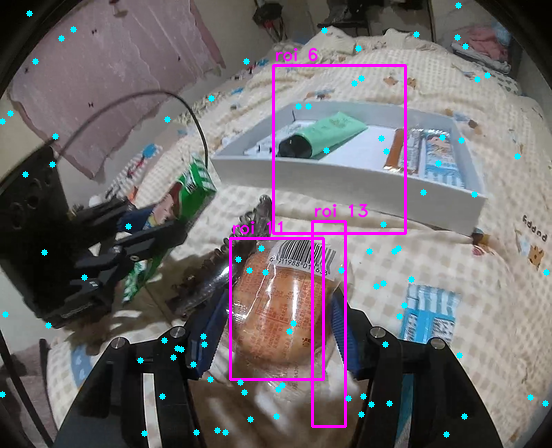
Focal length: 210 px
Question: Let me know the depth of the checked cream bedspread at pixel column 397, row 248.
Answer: The checked cream bedspread at pixel column 397, row 248 appears at a camera distance of 13.6 centimeters.

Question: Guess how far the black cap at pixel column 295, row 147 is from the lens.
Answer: The z-distance from the camera to the black cap at pixel column 295, row 147 is 20.7 centimeters.

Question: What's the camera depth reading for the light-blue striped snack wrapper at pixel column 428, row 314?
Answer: Along the camera's viewing axis, the light-blue striped snack wrapper at pixel column 428, row 314 is 9.6 centimeters out.

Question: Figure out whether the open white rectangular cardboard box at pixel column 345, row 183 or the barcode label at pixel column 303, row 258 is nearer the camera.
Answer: In the comparison between the barcode label at pixel column 303, row 258 and the open white rectangular cardboard box at pixel column 345, row 183, the closer to the camera is the barcode label.

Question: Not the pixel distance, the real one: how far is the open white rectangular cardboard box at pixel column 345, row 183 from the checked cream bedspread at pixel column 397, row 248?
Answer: In the real scene, the open white rectangular cardboard box at pixel column 345, row 183 and the checked cream bedspread at pixel column 397, row 248 are separated by 6.2 centimeters, point to point.

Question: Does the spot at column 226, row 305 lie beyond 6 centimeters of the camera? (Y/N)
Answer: Y

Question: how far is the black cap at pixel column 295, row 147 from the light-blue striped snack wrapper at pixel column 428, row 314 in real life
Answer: The real-world distance between the light-blue striped snack wrapper at pixel column 428, row 314 and the black cap at pixel column 295, row 147 is approximately 19.1 centimeters.

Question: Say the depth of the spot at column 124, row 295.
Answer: In this image, the depth of the spot at column 124, row 295 is roughly 13.8 centimeters.

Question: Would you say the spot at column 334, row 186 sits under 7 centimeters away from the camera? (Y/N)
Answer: N

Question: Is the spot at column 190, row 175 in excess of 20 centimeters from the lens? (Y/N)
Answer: N

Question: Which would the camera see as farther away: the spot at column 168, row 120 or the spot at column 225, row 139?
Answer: For the spot at column 168, row 120 versus the spot at column 225, row 139, the deeper object is the spot at column 168, row 120.

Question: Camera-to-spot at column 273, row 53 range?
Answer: In this image, the depth of the spot at column 273, row 53 is roughly 113.8 centimeters.

